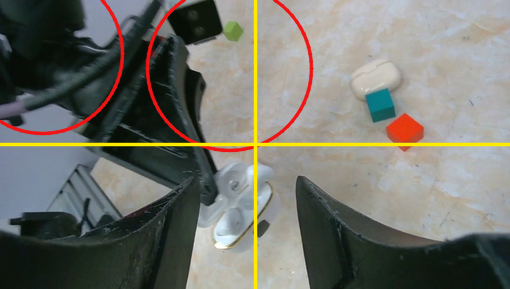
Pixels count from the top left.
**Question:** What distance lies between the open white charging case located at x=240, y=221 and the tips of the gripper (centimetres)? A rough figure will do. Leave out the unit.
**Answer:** 3

